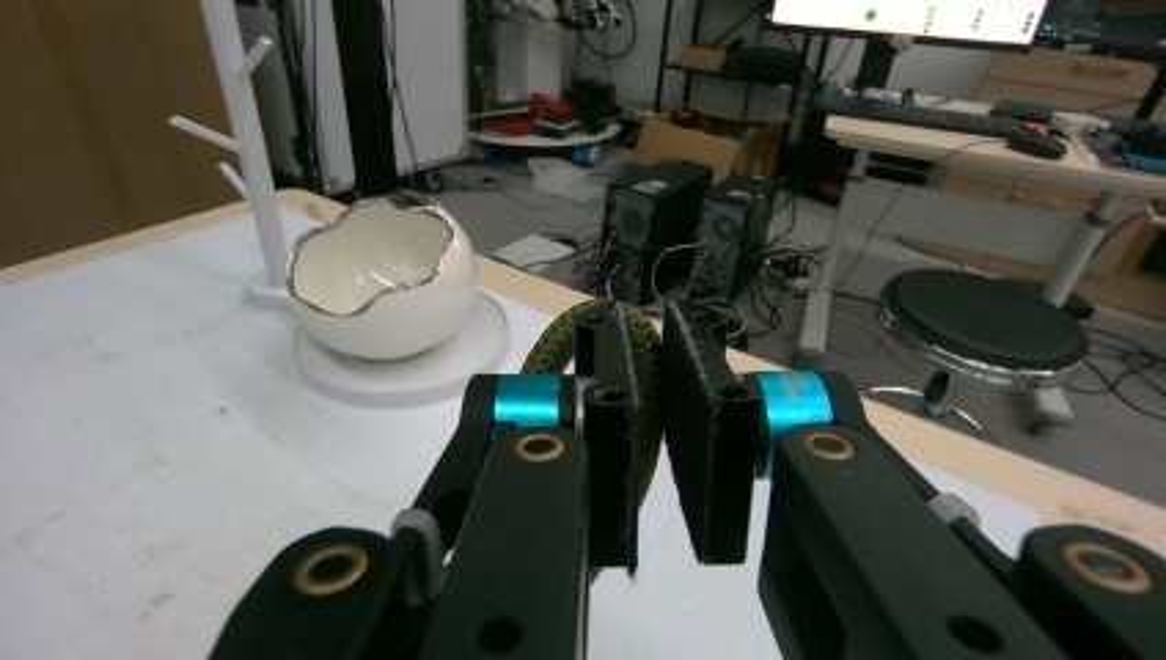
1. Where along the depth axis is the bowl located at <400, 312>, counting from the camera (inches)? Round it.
16 in
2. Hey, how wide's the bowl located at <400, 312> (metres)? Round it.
0.13 m
